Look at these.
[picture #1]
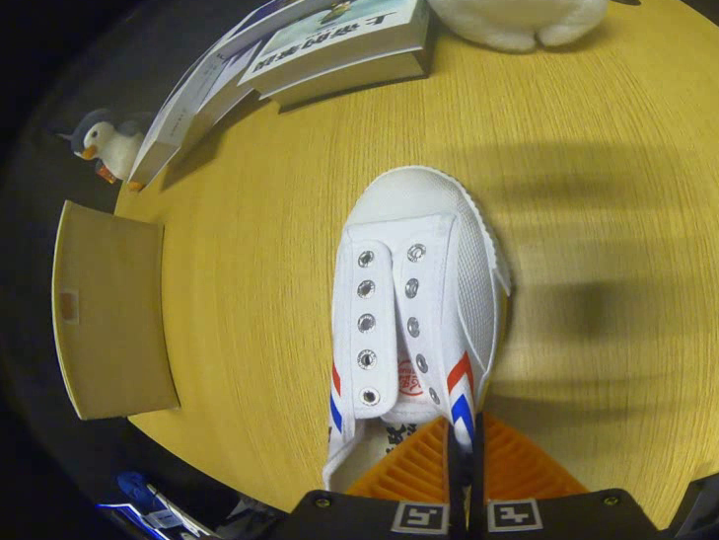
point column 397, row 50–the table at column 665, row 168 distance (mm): 226
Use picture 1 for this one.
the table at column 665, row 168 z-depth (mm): 131
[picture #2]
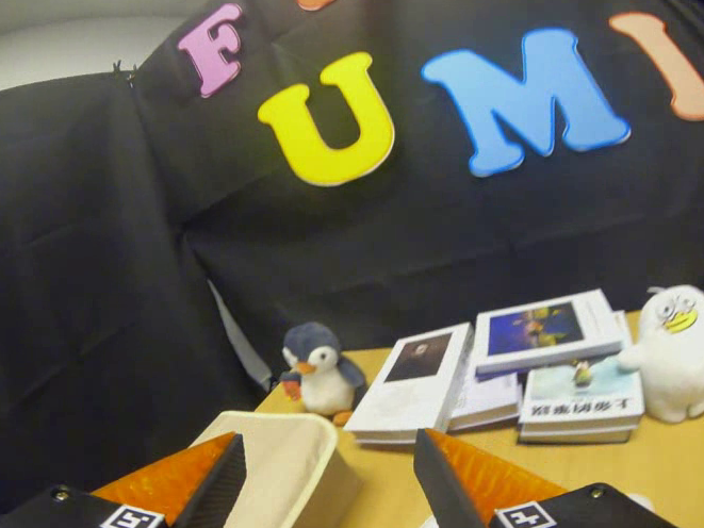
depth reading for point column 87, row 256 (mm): 864
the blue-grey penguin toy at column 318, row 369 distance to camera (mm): 595
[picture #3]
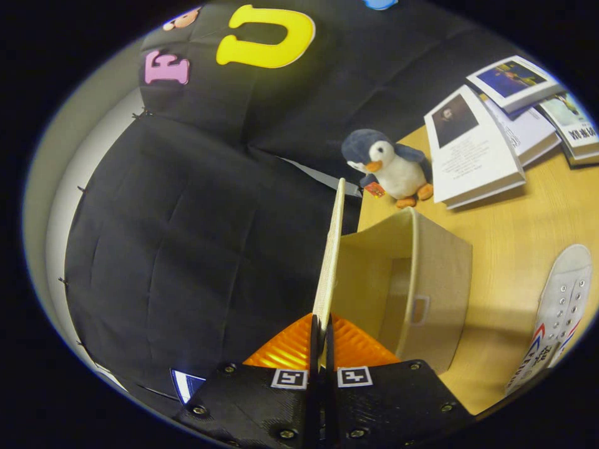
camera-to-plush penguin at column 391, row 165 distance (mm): 370
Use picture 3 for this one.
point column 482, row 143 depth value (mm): 192
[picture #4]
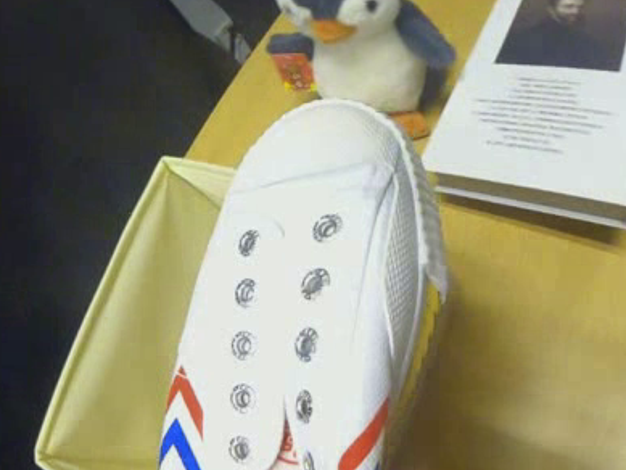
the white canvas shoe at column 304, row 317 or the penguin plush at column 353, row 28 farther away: penguin plush
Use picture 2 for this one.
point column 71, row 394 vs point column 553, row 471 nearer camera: point column 553, row 471
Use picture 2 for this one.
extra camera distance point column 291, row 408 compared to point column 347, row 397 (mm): 125
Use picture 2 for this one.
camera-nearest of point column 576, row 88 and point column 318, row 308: point column 576, row 88
